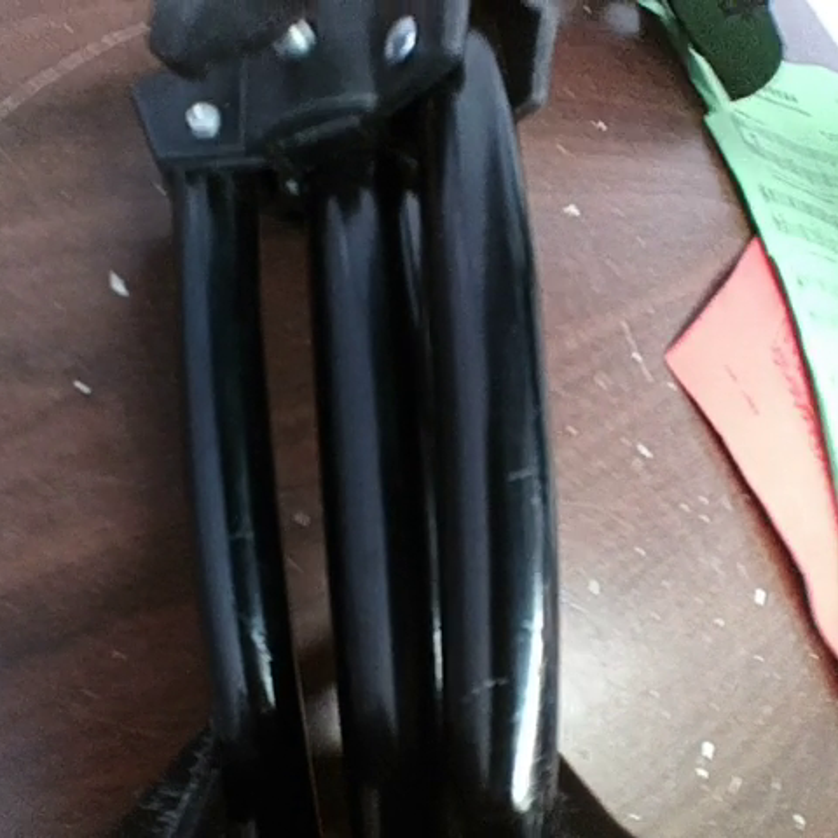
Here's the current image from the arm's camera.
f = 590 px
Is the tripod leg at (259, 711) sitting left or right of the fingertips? left
